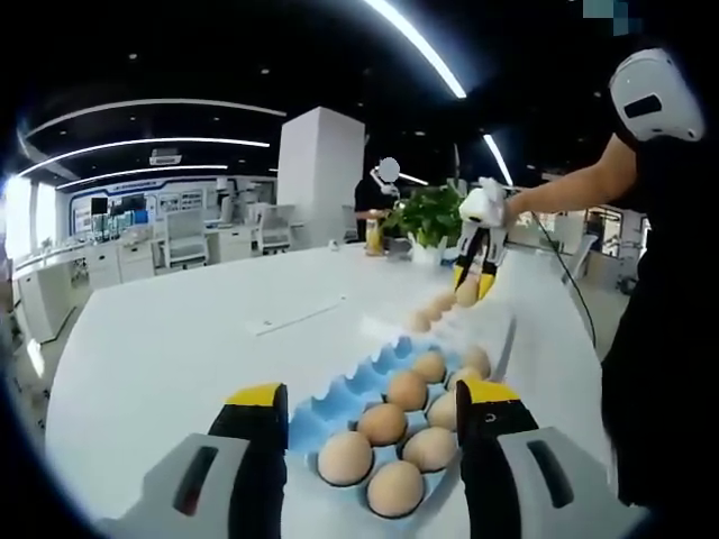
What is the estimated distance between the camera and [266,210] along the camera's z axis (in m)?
2.695

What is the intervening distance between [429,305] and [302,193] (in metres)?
3.059

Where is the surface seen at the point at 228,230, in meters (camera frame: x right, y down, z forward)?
(-1.590, -0.478, 2.372)

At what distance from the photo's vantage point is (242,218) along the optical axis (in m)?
3.216

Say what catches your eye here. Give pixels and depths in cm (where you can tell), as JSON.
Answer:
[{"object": "blue egg tray", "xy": [338, 399], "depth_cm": 22.3}, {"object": "white tray", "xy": [444, 317], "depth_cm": 42.3}, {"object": "potted plant", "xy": [428, 216]}, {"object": "yellow bottle", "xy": [371, 233], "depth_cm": 111.1}, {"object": "large white table", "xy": [169, 338], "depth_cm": 30.7}]

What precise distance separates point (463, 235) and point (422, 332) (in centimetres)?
19.7

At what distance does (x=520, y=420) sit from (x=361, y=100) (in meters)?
4.371

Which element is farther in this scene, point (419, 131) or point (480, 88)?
point (419, 131)

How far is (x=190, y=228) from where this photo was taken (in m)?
1.954

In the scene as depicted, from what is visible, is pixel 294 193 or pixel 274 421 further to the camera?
pixel 294 193

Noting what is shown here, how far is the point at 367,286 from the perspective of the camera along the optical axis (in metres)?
0.667

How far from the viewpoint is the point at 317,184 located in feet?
9.773

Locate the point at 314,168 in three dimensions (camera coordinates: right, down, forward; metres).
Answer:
(-0.708, -1.369, 2.894)

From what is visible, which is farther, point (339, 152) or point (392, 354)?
point (339, 152)

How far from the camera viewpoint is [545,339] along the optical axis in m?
0.361

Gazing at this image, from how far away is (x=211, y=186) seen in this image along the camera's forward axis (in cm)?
436.1

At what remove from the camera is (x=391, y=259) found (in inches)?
40.92

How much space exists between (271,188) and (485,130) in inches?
194.79
